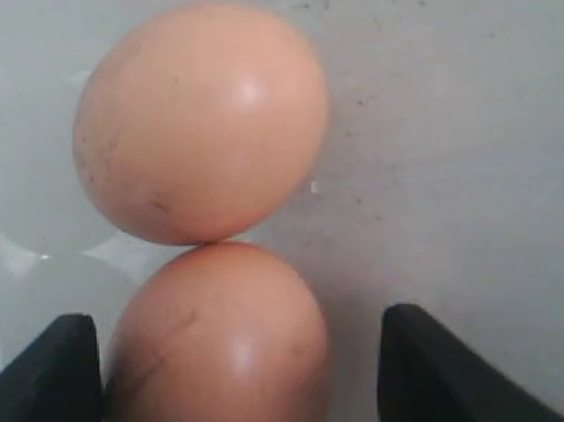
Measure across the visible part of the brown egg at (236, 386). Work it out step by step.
True span: about 3.7 cm
Edge pixels: (106, 384), (328, 389)
Span in the image = sqrt((328 - 106)^2 + (389 - 384)^2) = 222 px
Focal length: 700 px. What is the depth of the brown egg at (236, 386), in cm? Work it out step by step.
Depth = focal length * true span / span in the image = 700 * 3.7 / 222 = 11.7 cm
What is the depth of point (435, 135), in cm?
12.5
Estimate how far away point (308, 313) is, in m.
0.118
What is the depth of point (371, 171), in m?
0.135
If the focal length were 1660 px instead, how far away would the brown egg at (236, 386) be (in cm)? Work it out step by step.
Depth = focal length * true span / span in the image = 1660 * 3.7 / 222 = 27.7 cm
